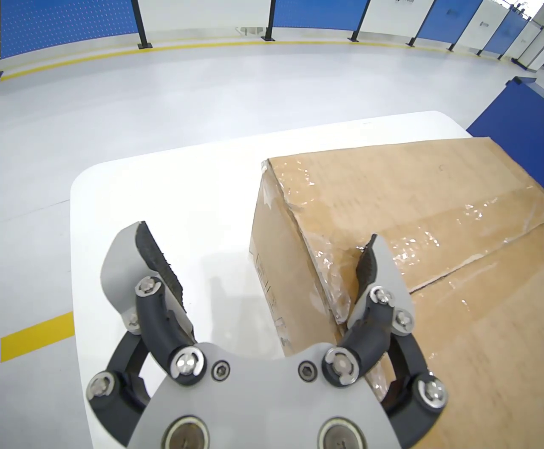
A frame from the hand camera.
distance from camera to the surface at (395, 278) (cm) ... 9.0
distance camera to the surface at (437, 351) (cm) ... 10.1
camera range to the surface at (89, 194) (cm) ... 29.0
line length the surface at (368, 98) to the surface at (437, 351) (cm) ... 248.3
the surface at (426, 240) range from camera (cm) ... 13.7
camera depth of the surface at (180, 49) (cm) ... 195.6
